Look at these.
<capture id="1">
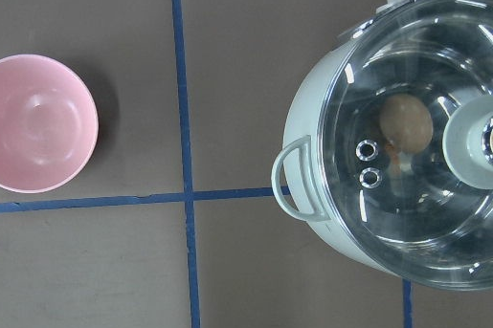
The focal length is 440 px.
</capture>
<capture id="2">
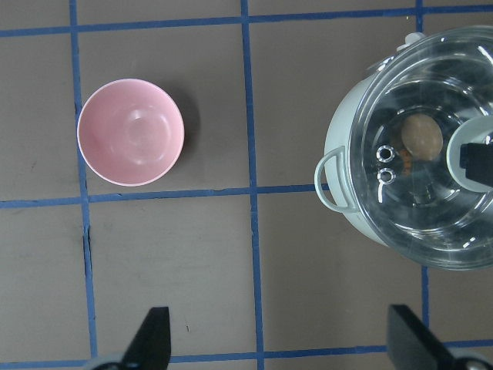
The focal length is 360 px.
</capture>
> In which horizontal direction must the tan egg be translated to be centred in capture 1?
Left.
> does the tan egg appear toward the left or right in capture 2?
Right.
